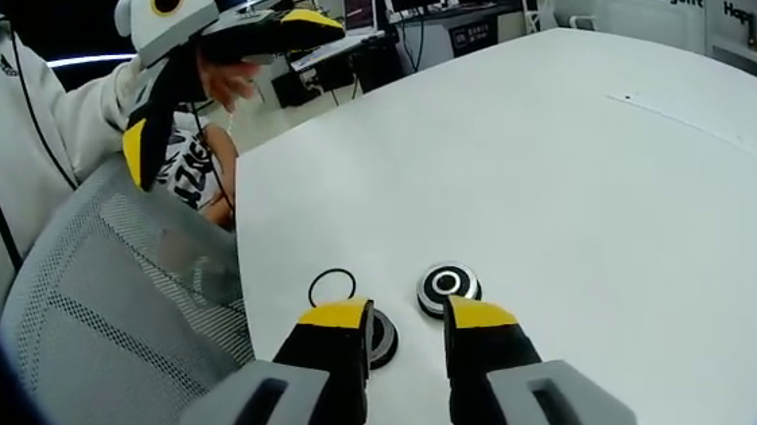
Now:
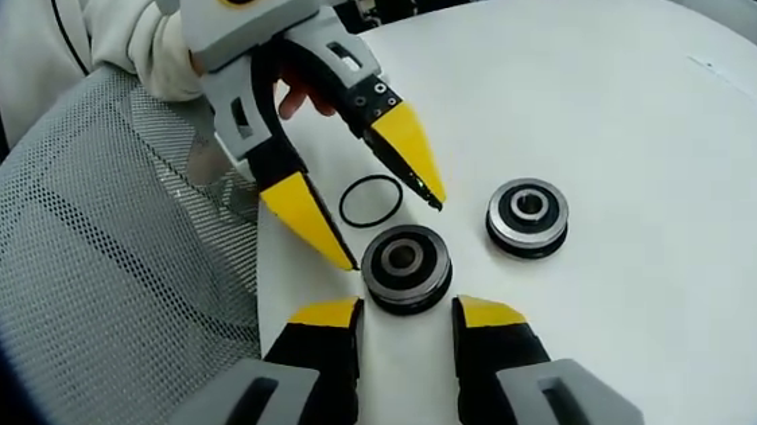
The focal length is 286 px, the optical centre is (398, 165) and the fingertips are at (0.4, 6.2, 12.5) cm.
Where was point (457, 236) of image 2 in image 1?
[398, 310]
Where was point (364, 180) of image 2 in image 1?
[325, 273]
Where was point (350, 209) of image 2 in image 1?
[317, 296]
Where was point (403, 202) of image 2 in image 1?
[357, 288]
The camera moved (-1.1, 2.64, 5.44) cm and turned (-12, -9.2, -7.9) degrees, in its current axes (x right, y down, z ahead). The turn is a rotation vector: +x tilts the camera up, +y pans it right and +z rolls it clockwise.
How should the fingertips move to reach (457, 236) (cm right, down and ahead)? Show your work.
Match in image 1: (398, 310)
Lens distortion: too large to triangulate
Estimated depth ≈ 14.7 cm
Right of the camera ≈ 3.2 cm
Down from the camera ≈ 3.8 cm
From the fingertips = (right, down, depth) - fingertips = (3.2, 3.8, 14.7) - (0.4, 6.2, 12.5) = (2.8, -2.4, 2.2) cm
Between the fingers? no
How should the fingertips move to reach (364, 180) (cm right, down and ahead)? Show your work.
Match in image 1: (325, 273)
Lens distortion: too large to triangulate
Estimated depth ≈ 19.8 cm
Right of the camera = (x - centre x) × depth / focal length = (364 - 398) × 19.8 / 286 = -2.4 cm
Down from the camera = (y - centre y) × depth / focal length = (180 - 165) × 19.8 / 286 = 1.0 cm
From the fingertips = (right, down, depth) - fingertips = (-2.4, 1.0, 19.8) - (0.4, 6.2, 12.5) = (-2.8, -5.2, 7.3) cm
Between the fingers? no
